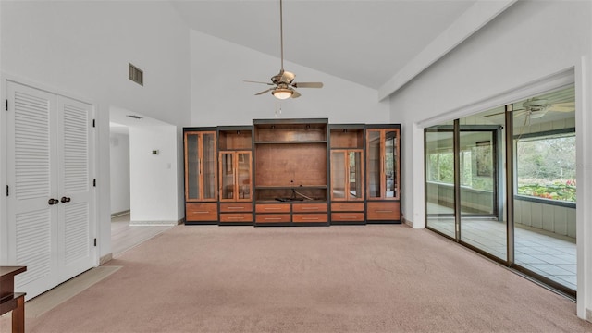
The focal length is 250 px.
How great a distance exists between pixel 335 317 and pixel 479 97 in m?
3.33

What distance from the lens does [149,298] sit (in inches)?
101

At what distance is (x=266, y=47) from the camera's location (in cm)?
612

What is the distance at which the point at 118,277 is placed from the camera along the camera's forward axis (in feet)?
10.1

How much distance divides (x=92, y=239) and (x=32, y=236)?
31.0 inches

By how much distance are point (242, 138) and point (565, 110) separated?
545cm

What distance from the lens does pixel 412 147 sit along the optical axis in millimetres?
5316

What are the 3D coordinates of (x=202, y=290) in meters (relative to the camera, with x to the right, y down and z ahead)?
(-1.03, 1.37, 2.69)

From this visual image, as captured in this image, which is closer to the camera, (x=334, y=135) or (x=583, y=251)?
(x=583, y=251)

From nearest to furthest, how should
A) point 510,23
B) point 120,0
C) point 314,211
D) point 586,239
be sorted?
1. point 586,239
2. point 510,23
3. point 120,0
4. point 314,211

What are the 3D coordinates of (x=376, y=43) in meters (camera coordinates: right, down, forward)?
(1.45, -2.22, 4.41)

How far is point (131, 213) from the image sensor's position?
19.3 ft

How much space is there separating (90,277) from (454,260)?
4833 millimetres

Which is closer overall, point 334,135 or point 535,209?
point 535,209

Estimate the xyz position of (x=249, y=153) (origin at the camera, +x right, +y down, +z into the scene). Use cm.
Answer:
(-108, -31, 567)

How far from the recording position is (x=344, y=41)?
4.68 meters

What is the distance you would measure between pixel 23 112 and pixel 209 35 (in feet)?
16.0

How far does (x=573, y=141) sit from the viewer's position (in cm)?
250

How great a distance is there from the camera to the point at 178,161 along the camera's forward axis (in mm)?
5828

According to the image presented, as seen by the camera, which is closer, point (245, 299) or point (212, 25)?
point (245, 299)

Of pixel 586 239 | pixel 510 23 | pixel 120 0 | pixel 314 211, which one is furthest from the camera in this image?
pixel 314 211

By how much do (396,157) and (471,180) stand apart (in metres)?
1.79

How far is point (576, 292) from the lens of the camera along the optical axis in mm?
2336
